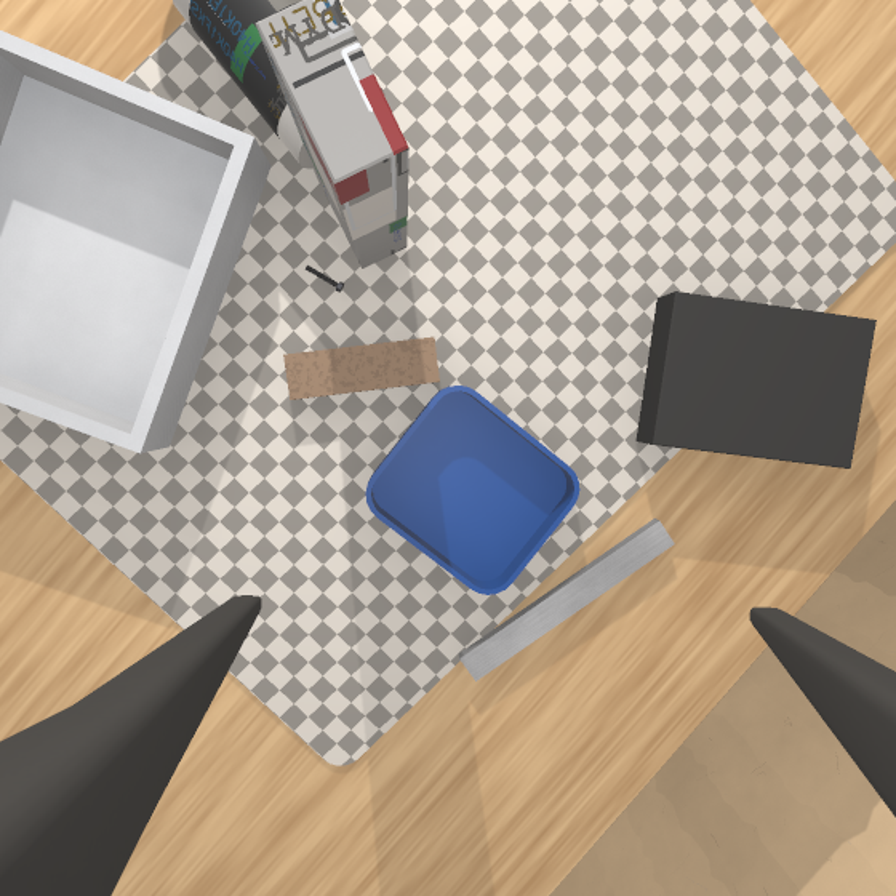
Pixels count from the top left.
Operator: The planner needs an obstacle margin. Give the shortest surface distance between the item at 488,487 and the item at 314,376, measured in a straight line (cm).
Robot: 0.4 centimeters.
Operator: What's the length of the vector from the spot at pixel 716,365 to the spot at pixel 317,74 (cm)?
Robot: 23.1 centimeters.
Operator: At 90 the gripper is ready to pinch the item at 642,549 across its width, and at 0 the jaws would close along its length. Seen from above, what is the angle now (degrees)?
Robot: 35°.
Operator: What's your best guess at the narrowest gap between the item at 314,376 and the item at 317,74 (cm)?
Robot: 4.0 centimeters.
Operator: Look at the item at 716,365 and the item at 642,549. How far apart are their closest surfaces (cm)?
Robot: 4.1 centimeters.
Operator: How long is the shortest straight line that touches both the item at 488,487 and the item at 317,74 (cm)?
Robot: 7.5 centimeters.
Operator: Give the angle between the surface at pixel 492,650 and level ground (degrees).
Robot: 1°.
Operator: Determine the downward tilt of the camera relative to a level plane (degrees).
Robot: 84°.
